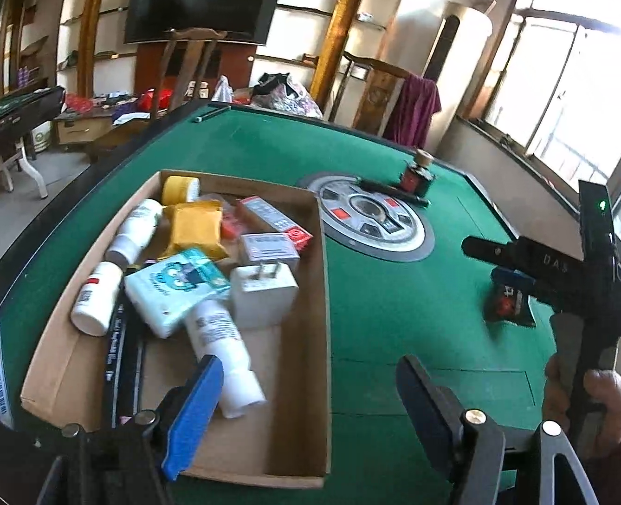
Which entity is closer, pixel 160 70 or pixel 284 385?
pixel 284 385

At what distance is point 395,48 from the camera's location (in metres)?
1.736

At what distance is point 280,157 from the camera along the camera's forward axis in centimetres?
49.1

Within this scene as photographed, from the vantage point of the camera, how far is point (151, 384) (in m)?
0.162

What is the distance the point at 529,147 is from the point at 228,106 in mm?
1625

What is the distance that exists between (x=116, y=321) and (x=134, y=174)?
0.908 feet

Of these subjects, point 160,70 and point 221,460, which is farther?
point 160,70

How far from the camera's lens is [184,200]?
28.7cm

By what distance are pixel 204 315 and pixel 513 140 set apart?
198.7 centimetres

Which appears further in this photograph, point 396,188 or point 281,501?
point 396,188

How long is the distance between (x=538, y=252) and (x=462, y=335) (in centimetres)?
16.4

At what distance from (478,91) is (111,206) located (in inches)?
90.18

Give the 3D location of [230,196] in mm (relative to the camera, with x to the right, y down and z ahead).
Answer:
(-96, -69, 332)

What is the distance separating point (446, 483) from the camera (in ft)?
0.501

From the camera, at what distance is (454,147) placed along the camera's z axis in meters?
1.861

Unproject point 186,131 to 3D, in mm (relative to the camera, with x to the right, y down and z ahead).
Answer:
(-250, -253, 509)

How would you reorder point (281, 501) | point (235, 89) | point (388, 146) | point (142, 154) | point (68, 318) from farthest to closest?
point (235, 89)
point (388, 146)
point (142, 154)
point (68, 318)
point (281, 501)

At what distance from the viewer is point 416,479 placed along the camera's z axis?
15.5cm

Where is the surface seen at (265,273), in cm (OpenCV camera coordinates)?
(-3.2, 1.5, 20.3)

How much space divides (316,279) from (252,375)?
0.106m

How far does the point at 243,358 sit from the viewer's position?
17.0cm

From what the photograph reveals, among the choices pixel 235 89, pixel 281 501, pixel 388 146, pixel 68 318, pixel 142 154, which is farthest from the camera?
pixel 235 89

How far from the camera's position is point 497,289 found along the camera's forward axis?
335 mm
